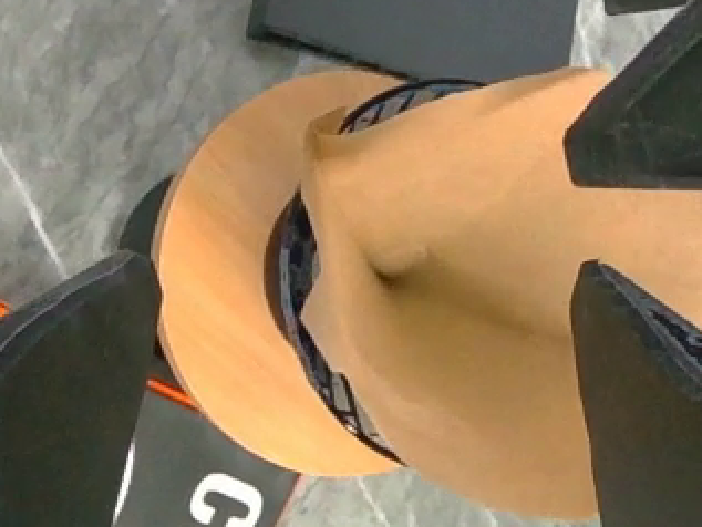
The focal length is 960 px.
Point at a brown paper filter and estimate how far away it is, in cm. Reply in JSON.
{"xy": [459, 229], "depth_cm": 21.8}
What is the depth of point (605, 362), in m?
0.124
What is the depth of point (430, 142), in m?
0.205
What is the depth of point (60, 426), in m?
0.108
